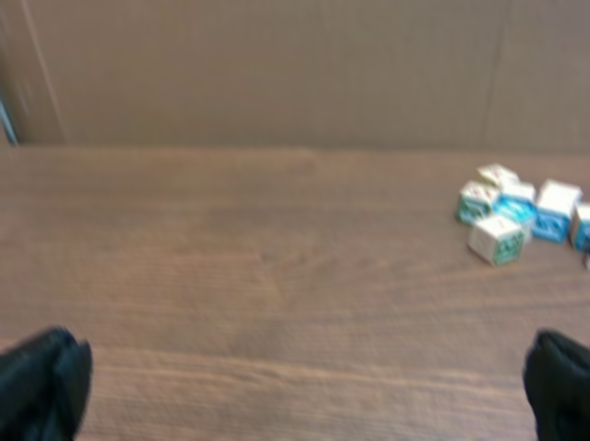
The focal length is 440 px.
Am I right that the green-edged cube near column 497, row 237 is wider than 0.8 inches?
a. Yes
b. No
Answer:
a.
